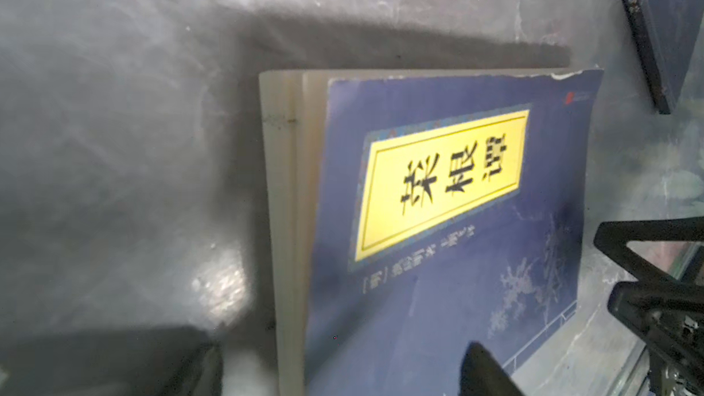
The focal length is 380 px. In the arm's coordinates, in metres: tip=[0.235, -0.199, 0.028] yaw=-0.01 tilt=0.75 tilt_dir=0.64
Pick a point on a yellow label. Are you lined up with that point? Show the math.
Yellow label: pixel (440, 216)
Spot straight below the gripper: (324, 355)
Gap right in the picture: about 0.045 m
Gap up in the picture: about 0.028 m
Picture right, in the arm's axes = (cos(yaw), sin(yaw)) = (cos(-0.01), sin(-0.01)) = (1.000, -0.010)
Picture up, in the arm's axes = (-sin(yaw), cos(yaw)) = (0.010, 1.000)
Move = gap right * picture right + gap up * picture up = 0.045 * (1.000, -0.010) + 0.028 * (0.010, 1.000) = (0.045, 0.028) m
New position = tip + move = (0.235, -0.199) + (0.045, 0.028) = (0.280, -0.171) m
Length of the move = sqrt(0.045^2 + 0.028^2) = 0.053 m
Lined up (within 0.02 m)? 0.053 >= 0.02, so no
